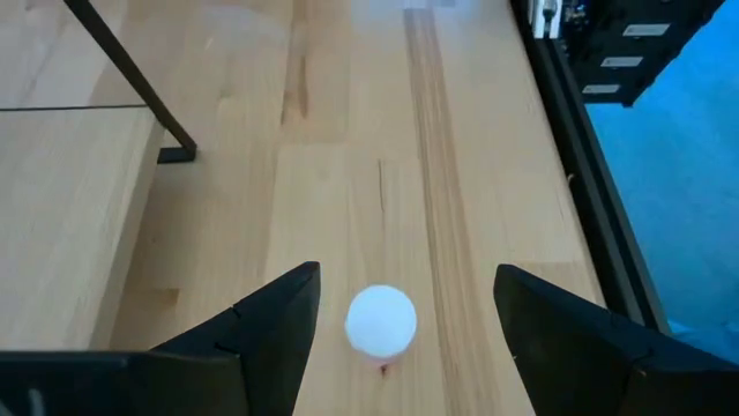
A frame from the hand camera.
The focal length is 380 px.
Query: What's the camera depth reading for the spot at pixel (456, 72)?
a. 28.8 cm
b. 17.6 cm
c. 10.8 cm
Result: a.
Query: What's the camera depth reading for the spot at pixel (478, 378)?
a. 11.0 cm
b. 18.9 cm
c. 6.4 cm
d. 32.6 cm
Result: b.
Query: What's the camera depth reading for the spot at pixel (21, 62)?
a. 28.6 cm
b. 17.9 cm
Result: a.
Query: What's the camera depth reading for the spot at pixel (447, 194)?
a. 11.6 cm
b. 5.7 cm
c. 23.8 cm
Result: c.
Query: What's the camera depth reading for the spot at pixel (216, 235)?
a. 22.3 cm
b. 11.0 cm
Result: a.
